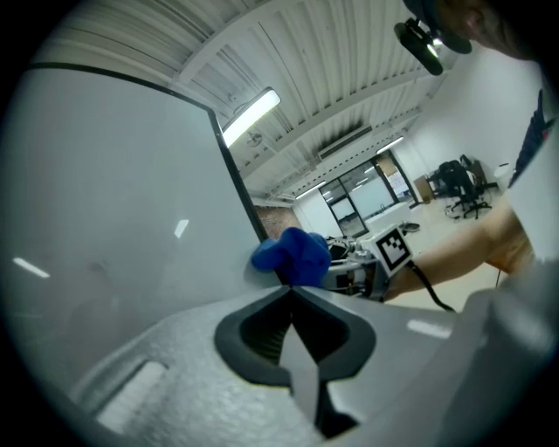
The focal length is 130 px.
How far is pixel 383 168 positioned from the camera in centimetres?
411.6

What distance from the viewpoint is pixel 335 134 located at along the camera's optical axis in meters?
2.417

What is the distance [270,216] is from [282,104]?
103.95 inches

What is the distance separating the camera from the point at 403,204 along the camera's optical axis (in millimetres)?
3272

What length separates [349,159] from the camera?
14.176ft

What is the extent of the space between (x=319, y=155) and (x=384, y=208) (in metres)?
3.431

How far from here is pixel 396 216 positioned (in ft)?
11.050

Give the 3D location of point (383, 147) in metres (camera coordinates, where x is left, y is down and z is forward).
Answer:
(-3.109, -2.405, 3.287)

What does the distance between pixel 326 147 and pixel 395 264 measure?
10.014 ft

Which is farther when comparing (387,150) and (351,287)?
(387,150)

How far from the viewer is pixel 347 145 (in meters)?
2.458

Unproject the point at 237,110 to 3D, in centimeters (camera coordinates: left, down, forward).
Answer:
(52.1, -122.4, 113.8)

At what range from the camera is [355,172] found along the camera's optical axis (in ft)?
14.700

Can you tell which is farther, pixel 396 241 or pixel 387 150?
pixel 387 150

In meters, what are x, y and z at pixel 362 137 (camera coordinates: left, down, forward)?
(-1.633, -1.828, 2.313)

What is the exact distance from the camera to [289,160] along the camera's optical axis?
2738 millimetres

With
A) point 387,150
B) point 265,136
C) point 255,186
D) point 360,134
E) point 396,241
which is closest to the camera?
point 396,241

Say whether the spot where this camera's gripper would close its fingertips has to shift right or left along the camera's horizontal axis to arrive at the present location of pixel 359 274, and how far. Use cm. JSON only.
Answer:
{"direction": "right", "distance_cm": 10.7}

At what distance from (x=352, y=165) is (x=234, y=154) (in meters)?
4.224

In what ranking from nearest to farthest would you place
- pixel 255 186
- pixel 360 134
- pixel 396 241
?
pixel 396 241 < pixel 360 134 < pixel 255 186

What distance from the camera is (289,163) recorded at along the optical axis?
2876mm

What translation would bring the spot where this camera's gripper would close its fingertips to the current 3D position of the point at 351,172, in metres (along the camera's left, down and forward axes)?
(-2.480, -1.963, 4.417)

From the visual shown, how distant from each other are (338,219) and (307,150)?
9.995 feet

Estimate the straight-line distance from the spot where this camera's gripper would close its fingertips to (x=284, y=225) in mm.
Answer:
3984

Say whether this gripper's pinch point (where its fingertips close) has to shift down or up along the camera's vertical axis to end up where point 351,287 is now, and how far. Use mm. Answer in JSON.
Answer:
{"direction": "down", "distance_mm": 50}

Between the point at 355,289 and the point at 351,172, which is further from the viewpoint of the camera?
the point at 351,172

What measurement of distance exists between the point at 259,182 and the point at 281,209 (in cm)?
154.3
